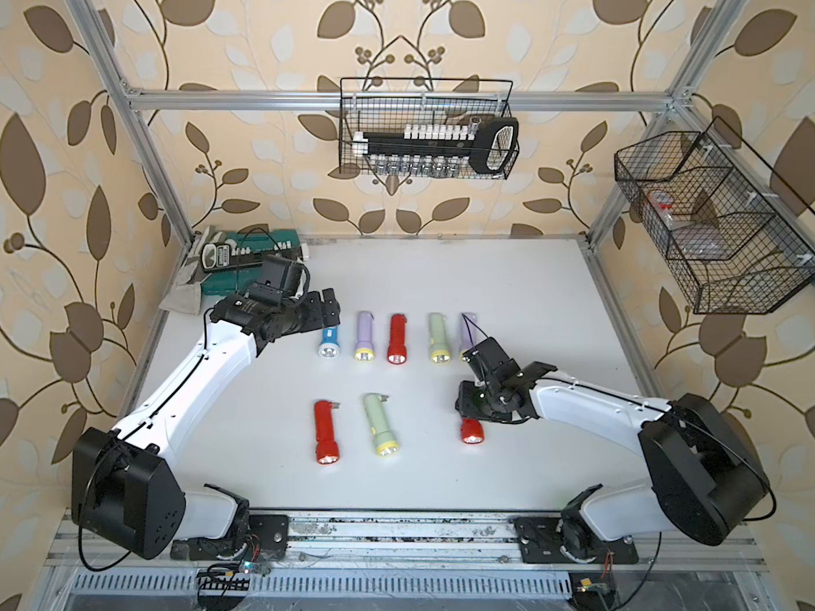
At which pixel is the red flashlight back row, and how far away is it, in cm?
(397, 354), 96.4 cm
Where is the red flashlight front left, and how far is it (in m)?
(328, 450), 0.834 m
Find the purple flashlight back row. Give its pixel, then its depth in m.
(363, 352), 0.964 m
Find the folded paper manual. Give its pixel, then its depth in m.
(185, 297), 1.093 m
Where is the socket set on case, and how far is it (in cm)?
(212, 257), 109.9 cm
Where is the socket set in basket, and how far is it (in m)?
(489, 145), 0.848 m
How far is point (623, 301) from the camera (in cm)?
115.1
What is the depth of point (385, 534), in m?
0.77
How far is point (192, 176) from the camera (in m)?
1.10
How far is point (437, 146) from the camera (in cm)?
85.5
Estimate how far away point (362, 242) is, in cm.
123.3
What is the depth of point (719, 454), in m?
0.47
